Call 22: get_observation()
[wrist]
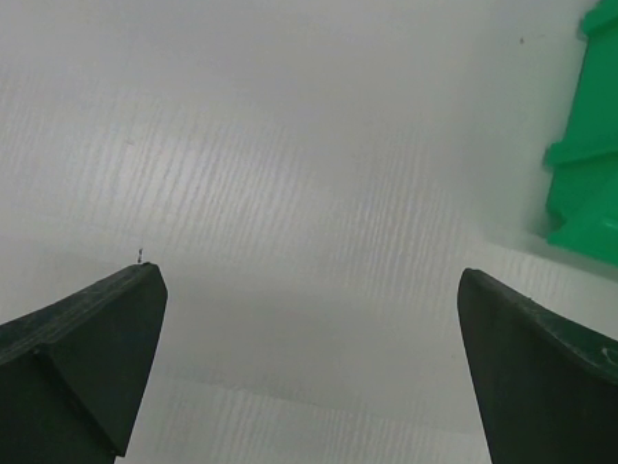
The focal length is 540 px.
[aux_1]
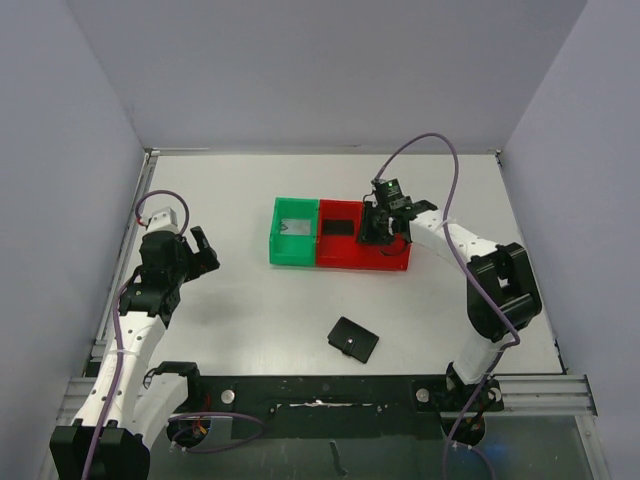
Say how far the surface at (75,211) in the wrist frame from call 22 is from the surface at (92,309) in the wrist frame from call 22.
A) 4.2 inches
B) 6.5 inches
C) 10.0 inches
B)

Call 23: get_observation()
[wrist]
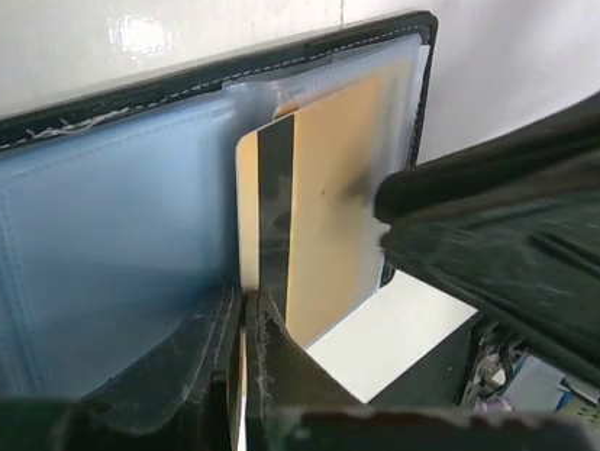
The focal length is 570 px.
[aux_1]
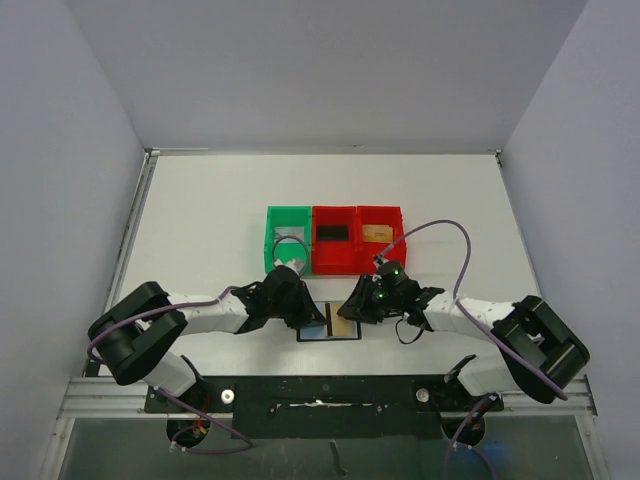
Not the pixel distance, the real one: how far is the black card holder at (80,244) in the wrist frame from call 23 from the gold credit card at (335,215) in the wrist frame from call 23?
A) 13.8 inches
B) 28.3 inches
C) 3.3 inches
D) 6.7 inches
C)

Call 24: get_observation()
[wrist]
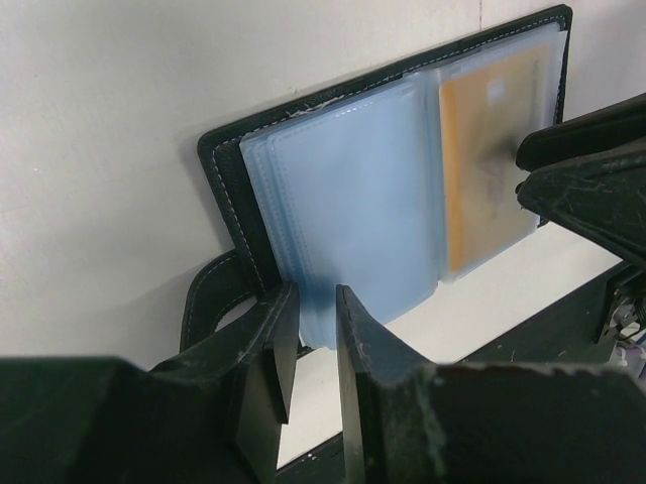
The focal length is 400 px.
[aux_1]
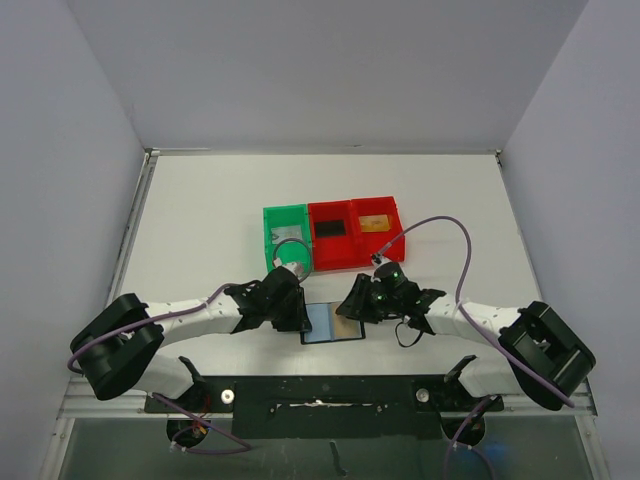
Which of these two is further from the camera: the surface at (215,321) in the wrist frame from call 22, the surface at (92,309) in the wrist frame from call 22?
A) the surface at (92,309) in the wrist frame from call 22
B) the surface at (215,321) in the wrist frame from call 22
B)

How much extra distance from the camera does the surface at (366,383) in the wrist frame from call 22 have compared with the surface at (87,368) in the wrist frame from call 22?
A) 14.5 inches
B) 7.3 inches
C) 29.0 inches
B)

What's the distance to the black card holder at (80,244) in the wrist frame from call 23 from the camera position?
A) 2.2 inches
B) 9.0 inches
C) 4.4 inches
C)

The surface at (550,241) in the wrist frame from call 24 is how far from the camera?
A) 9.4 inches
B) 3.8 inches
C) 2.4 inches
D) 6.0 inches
A)

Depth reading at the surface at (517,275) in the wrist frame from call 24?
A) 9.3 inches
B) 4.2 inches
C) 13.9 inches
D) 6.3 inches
A)

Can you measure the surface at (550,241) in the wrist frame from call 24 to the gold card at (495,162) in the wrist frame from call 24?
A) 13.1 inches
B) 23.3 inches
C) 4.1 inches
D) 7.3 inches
C)

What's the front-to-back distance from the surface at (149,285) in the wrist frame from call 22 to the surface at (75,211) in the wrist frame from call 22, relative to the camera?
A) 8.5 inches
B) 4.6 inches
B)

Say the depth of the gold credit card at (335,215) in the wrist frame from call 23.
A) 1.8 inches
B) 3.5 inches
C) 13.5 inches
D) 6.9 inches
D)

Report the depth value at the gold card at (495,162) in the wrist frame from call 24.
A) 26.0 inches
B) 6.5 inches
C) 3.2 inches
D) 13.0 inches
B)

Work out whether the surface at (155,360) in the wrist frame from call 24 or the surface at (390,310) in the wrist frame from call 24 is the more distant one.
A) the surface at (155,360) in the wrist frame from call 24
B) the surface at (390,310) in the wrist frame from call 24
B)

